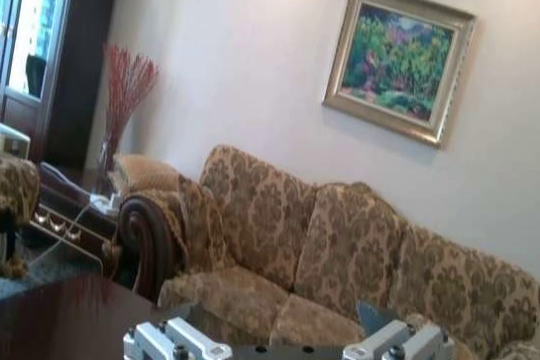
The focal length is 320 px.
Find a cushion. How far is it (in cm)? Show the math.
Pixel: (353, 238)
Edges: (306, 240), (396, 260)
Apparent size = √((396 - 306)² + (260 - 240)²) = 92 px
True size ≈ 53.6 cm
Distance from the camera = focal length · true size / apparent size = 320 · 53.6 / 92 = 186.4 cm
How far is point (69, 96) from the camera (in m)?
2.433
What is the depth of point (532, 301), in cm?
172.4
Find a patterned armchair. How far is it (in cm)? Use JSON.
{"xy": [278, 253], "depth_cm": 199.6}
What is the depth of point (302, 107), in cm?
231.9
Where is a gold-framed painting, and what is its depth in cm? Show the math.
Pixel: (403, 44)
Edges: (338, 47), (458, 80)
Apparent size = √((458 - 338)² + (80 - 47)²) = 124 px
True size ≈ 78.5 cm
Distance from the camera = focal length · true size / apparent size = 320 · 78.5 / 124 = 202.6 cm
